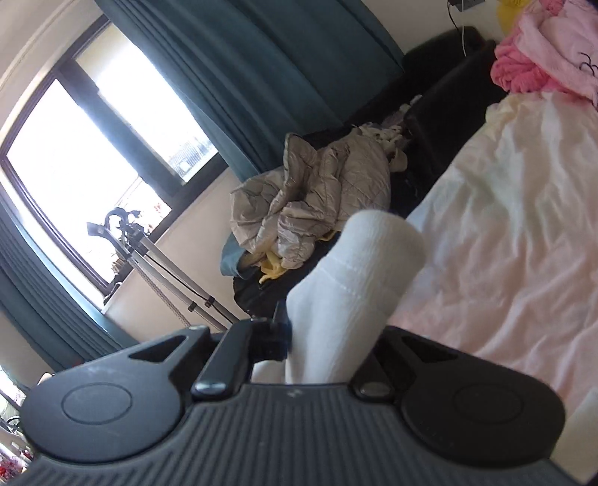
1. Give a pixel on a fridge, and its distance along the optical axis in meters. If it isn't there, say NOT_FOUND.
NOT_FOUND
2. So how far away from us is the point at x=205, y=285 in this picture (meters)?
1.47 meters
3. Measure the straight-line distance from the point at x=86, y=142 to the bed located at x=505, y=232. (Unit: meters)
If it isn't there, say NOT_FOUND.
1.94 meters
